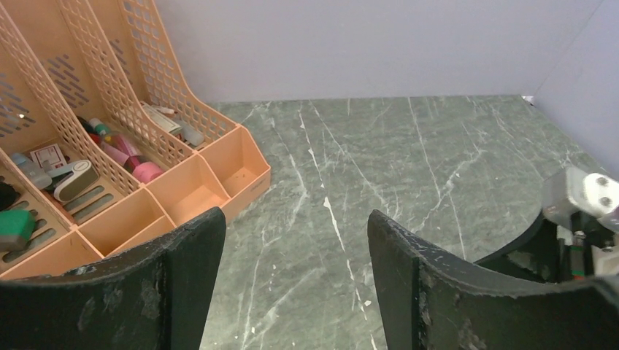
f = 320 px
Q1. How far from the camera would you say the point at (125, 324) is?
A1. roughly 6.8 cm

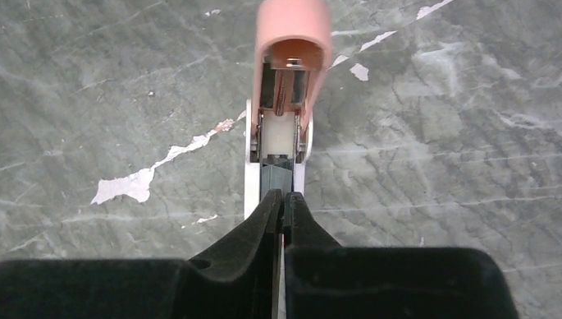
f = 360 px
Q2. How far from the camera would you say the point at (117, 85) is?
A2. roughly 18.0 cm

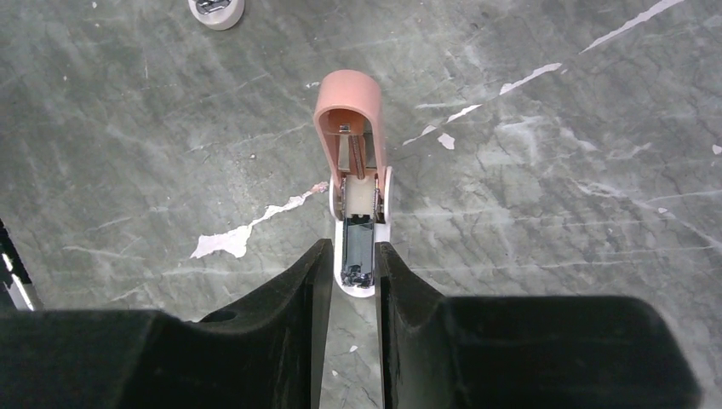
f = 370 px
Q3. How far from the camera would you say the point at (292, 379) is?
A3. roughly 7.4 cm

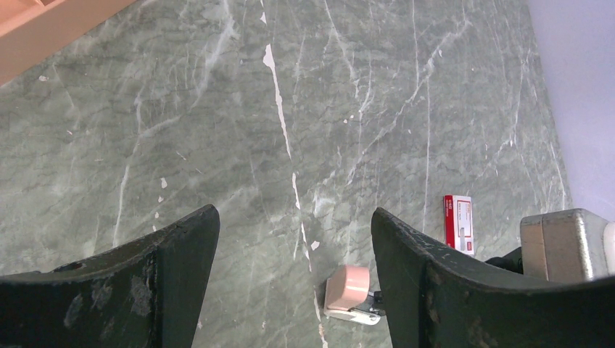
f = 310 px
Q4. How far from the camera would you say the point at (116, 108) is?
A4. roughly 20.0 cm

